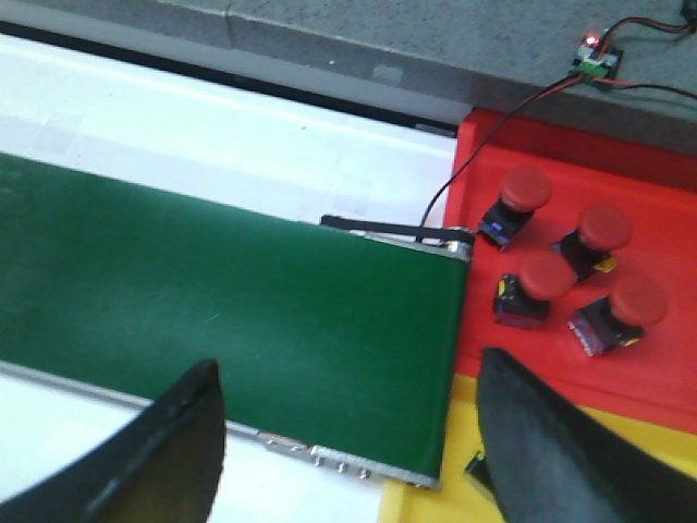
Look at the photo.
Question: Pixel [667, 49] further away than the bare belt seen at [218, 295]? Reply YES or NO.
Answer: YES

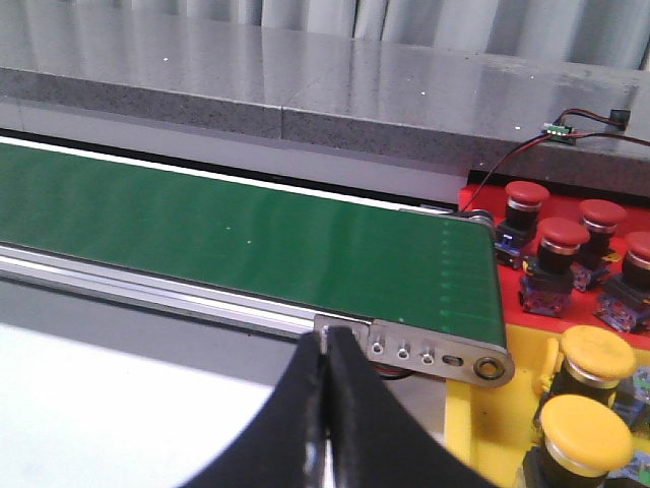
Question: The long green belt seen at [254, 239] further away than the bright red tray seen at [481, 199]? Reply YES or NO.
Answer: NO

